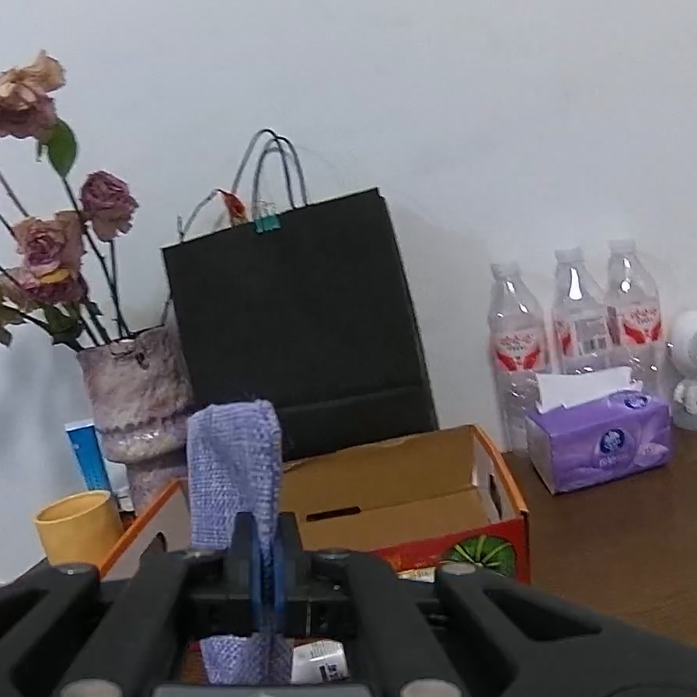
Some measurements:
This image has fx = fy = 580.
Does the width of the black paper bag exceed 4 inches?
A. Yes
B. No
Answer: A.
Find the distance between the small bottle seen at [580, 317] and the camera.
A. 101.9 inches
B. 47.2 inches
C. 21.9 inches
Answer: C.
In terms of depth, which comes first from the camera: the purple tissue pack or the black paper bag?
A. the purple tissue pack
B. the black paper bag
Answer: A.
